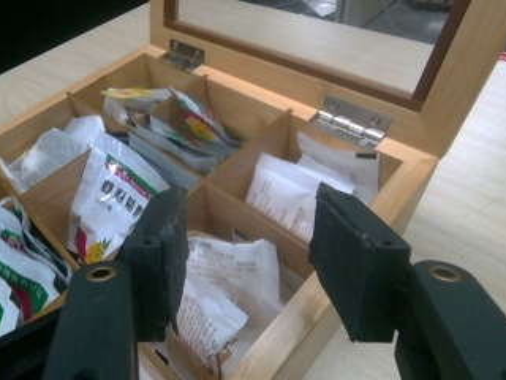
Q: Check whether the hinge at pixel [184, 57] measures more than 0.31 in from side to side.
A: Yes.
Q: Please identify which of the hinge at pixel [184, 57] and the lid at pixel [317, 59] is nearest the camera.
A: The lid.
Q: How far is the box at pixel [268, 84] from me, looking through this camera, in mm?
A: 216 mm.
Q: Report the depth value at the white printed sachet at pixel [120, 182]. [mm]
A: 189 mm.
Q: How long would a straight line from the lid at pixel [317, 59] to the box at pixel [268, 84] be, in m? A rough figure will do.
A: 0.03 m.
